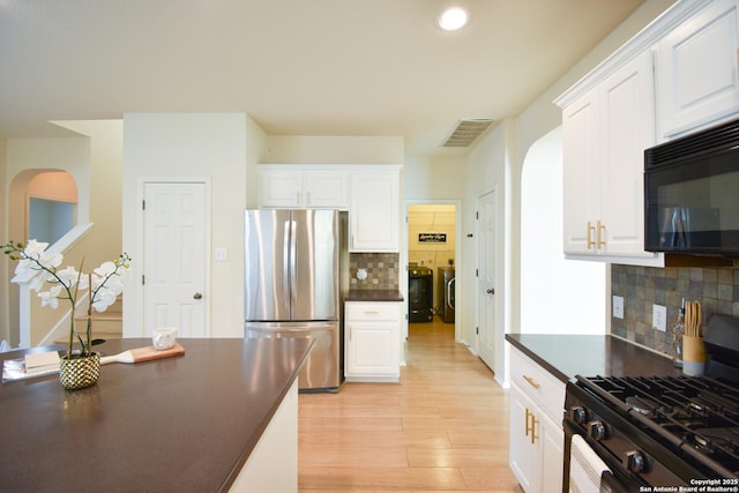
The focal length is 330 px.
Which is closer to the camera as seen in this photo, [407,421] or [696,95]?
[696,95]

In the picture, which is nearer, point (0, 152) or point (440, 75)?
point (440, 75)

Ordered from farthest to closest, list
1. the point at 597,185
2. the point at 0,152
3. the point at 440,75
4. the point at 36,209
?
the point at 36,209 > the point at 0,152 > the point at 440,75 > the point at 597,185

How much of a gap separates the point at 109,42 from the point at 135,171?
1367 mm

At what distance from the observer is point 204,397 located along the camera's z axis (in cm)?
107

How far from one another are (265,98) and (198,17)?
0.99 m

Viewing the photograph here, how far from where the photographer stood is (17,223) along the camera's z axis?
4023 millimetres

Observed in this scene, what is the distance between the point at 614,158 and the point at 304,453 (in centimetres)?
247

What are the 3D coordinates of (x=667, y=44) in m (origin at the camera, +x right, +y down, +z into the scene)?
(1.09, -0.74, 1.21)

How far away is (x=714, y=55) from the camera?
1.05m

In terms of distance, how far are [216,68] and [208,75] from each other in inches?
5.3

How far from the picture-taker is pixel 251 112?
312cm

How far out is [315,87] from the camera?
262 centimetres

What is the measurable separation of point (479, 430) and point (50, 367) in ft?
8.40

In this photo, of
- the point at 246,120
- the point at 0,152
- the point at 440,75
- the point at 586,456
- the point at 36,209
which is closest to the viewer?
the point at 586,456

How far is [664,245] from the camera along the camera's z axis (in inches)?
45.8

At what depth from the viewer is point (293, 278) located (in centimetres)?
306

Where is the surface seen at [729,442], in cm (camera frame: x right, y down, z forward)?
(90, 49, 82)

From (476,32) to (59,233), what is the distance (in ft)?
25.0

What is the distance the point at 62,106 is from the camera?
118 inches

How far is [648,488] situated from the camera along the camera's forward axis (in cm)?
88

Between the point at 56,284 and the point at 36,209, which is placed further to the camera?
the point at 36,209

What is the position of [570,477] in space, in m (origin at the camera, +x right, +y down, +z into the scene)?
(0.72, 0.83, 1.18)
